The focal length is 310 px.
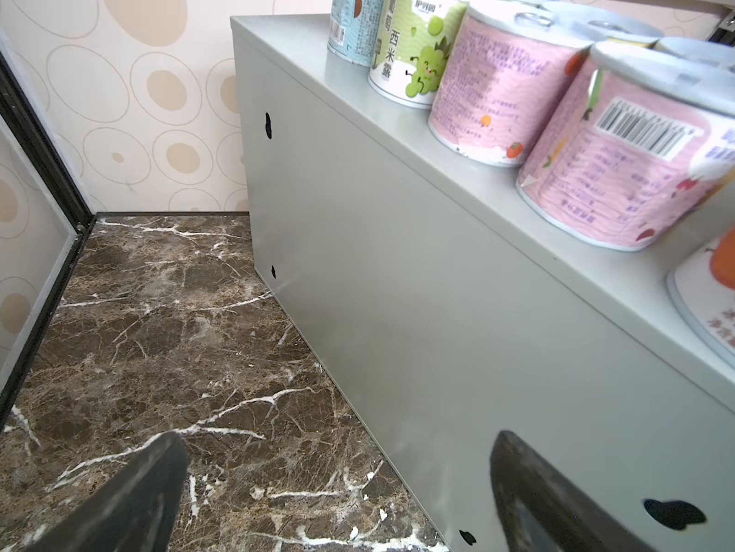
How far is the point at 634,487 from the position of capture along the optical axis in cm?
16.9

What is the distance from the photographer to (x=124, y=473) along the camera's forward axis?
0.070m

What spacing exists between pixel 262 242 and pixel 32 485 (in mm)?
373

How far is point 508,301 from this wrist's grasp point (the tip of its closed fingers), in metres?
0.130

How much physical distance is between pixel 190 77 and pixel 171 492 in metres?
0.574

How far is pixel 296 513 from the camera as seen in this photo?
0.348 m

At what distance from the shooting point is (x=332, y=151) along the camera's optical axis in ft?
0.811

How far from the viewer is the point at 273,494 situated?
1.158 feet

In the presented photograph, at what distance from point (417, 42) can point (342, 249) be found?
158 millimetres

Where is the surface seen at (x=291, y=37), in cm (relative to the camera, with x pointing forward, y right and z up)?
(28.0, -7.2, 20.7)

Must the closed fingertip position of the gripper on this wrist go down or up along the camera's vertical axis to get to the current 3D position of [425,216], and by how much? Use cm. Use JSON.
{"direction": "up", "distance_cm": 8.6}

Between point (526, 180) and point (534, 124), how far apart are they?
0.031m

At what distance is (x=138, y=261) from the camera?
1.654 ft

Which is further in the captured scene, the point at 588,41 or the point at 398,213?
the point at 398,213

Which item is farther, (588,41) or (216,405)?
(216,405)

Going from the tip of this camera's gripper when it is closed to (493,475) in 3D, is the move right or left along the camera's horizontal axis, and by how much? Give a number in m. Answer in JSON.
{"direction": "right", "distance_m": 0.049}

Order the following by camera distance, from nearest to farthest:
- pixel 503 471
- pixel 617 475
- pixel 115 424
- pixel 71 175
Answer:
pixel 503 471
pixel 617 475
pixel 115 424
pixel 71 175

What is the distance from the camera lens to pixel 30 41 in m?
0.382

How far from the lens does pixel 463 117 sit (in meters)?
0.187

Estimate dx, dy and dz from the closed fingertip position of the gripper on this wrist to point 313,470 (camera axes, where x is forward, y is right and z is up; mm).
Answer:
(285, -58, -176)

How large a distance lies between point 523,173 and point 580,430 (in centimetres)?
13.3

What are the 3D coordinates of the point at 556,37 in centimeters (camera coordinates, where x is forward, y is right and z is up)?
(15.5, 8.7, 10.4)

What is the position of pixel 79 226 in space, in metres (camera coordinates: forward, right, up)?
(0.554, -0.573, 0.093)

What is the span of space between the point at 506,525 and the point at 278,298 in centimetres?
45.4

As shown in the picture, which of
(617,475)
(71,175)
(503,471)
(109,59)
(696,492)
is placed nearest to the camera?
(503,471)

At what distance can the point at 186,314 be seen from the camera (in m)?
0.464

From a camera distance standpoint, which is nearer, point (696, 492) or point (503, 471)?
point (503, 471)
